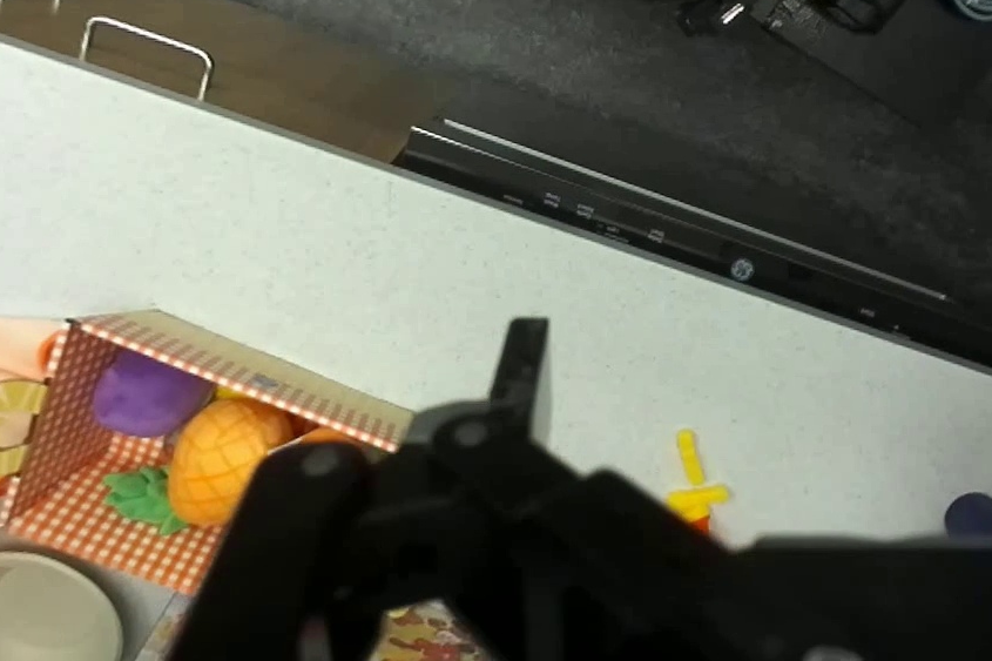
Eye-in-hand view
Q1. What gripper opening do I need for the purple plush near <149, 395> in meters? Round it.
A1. 0.07 m

